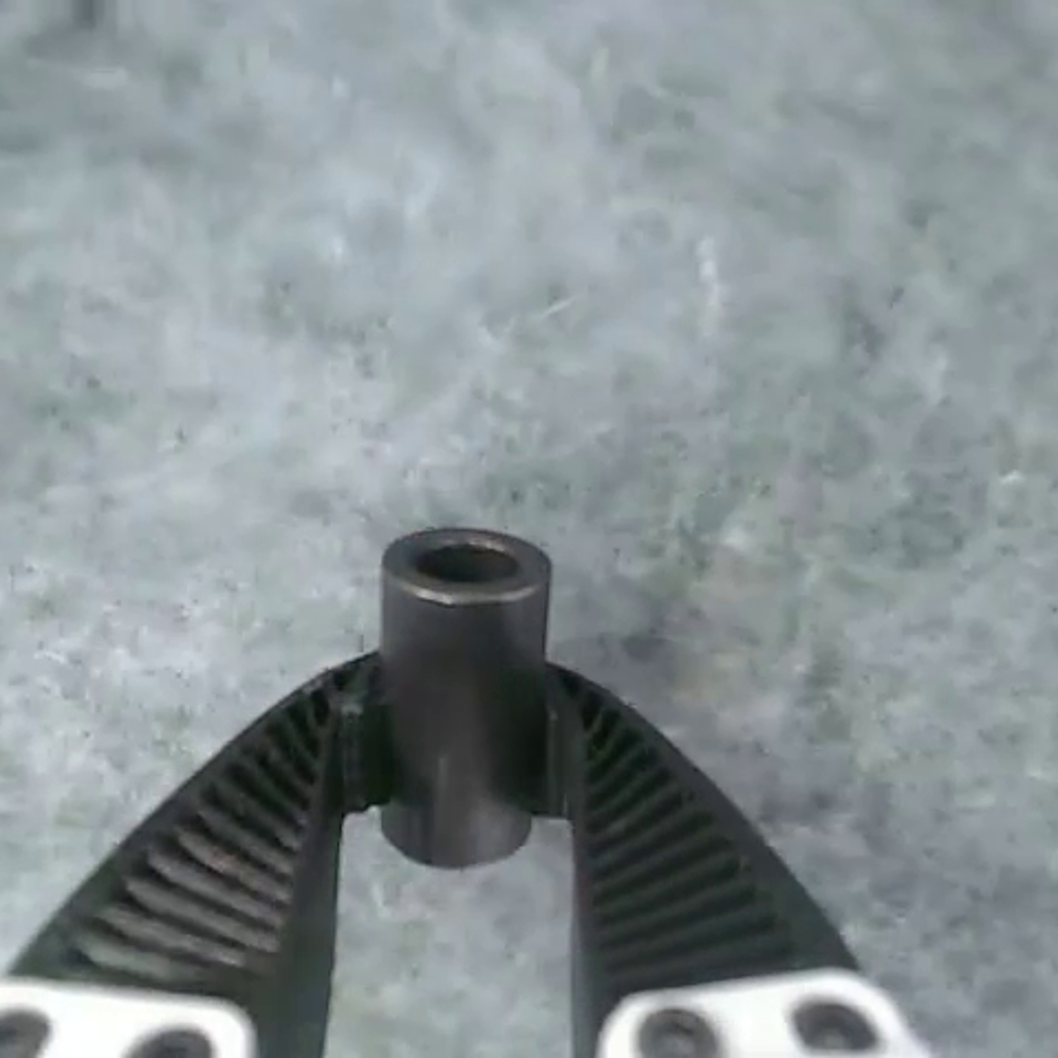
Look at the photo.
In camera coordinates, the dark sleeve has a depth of 10 centimetres.
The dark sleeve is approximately 2 centimetres in width.
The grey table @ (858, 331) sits 13 centimetres from the camera.
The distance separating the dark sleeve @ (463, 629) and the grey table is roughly 7 centimetres.
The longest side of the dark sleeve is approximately 4 centimetres.
